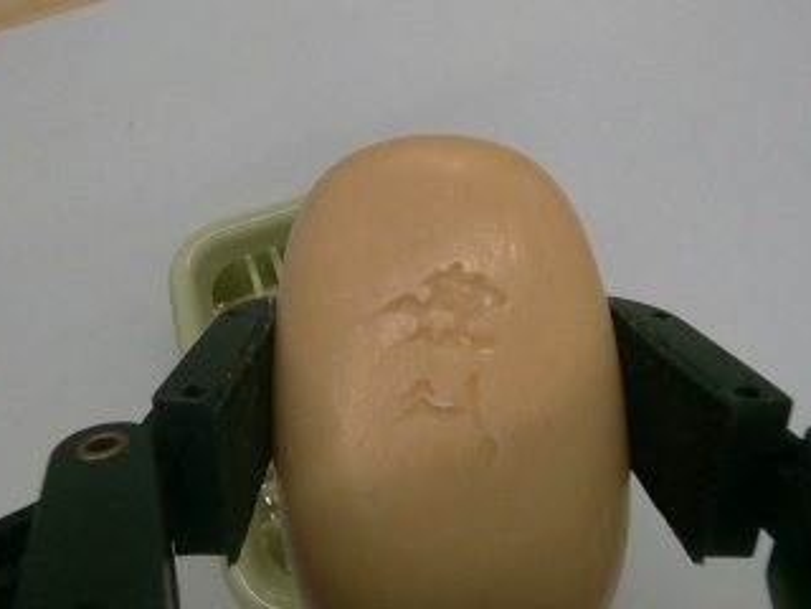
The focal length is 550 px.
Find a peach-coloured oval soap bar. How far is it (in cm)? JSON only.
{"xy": [452, 460], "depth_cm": 7.2}
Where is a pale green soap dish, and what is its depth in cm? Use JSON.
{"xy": [226, 260], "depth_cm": 18.2}
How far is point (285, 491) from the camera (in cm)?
7.9
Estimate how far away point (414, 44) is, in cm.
25.5
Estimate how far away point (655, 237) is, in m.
0.21
